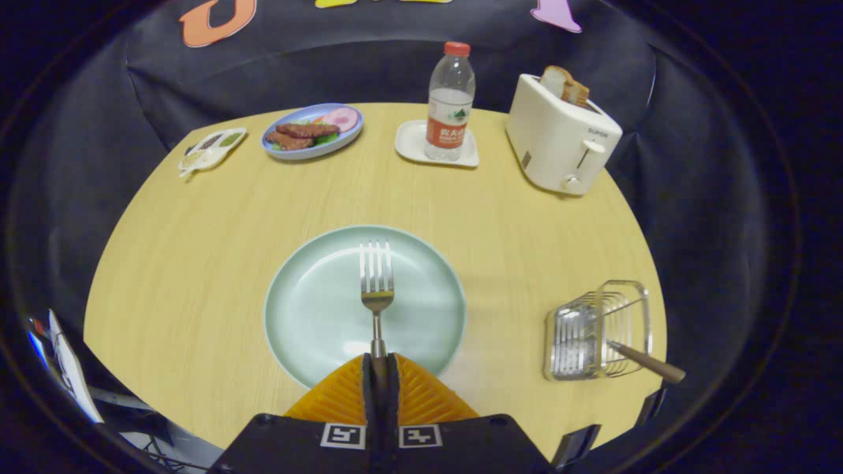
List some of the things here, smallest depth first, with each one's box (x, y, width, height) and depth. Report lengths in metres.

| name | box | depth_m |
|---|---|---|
| plastic water bottle | [424, 42, 52, 120] | 0.247 |
| light green plate | [264, 226, 202, 162] | 0.248 |
| white toaster | [505, 74, 117, 121] | 0.262 |
| brown sausage | [267, 131, 46, 20] | 0.393 |
| brown sausage | [276, 123, 63, 15] | 0.402 |
| white square plate | [395, 120, 84, 48] | 0.422 |
| blue oval plate | [261, 103, 103, 57] | 0.470 |

